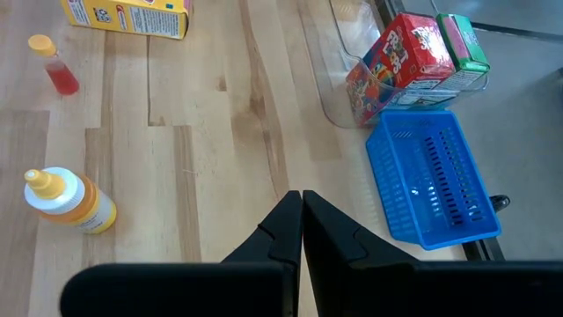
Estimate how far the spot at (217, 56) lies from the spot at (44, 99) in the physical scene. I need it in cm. 18.6 cm
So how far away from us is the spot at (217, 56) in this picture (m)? 0.357 m
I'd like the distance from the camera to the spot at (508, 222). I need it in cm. 153.0 cm
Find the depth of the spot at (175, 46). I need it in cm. 34.5 cm
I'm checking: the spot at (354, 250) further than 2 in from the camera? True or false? True
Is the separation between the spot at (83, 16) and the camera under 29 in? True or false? True
